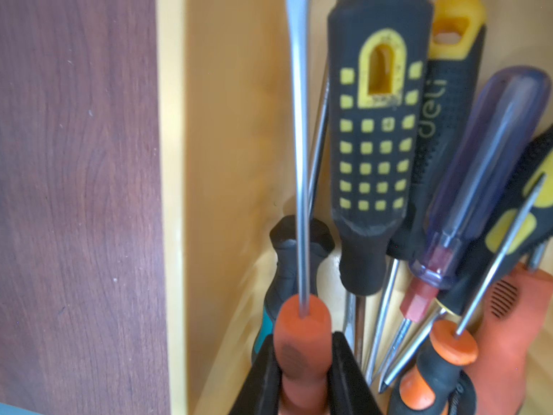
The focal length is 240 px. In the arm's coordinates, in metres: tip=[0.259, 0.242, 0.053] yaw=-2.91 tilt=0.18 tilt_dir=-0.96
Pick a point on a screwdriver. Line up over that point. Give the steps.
Screwdriver: pixel (302, 320)
Where the gripper would land: (308, 349)
Error right in the picture ≈ -0.001 m
Error up in the picture ≈ 0.025 m
Picture right, in the arm's axes = (cos(yaw), sin(yaw)) = (cos(-2.91), sin(-2.91)) = (-0.973, -0.230)
Picture up, in the arm's axes = (-sin(yaw), cos(yaw)) = (0.230, -0.973)
Move = error right × picture right + error up × picture up = -0.001 × (-0.973, -0.230) + 0.025 × (0.230, -0.973) = (0.007, -0.024) m
Target = tip + move = (0.259, 0.242) + (0.007, -0.024) = (0.266, 0.218) m
Distance to move = √(0.007² + (-0.024)²) = 0.025 m
Already lined up (within 0.02 m)? 0.025 ≥ 0.02, so no
